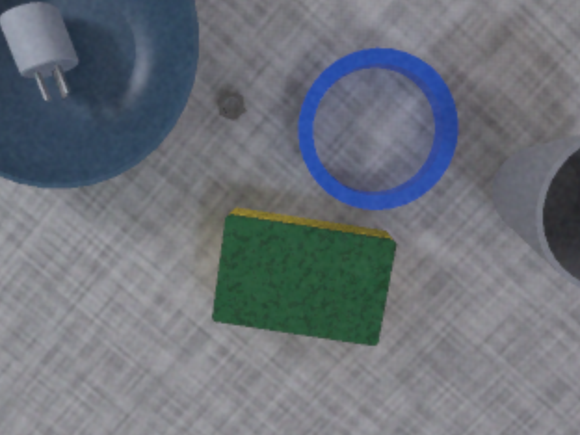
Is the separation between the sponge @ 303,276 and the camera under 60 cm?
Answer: yes
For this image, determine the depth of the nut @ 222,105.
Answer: roughly 37.0 cm
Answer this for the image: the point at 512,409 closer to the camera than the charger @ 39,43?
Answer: no
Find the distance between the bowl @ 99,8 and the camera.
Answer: roughly 36.9 cm
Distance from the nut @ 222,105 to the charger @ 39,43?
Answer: roughly 10.6 cm
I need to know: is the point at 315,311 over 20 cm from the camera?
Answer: yes
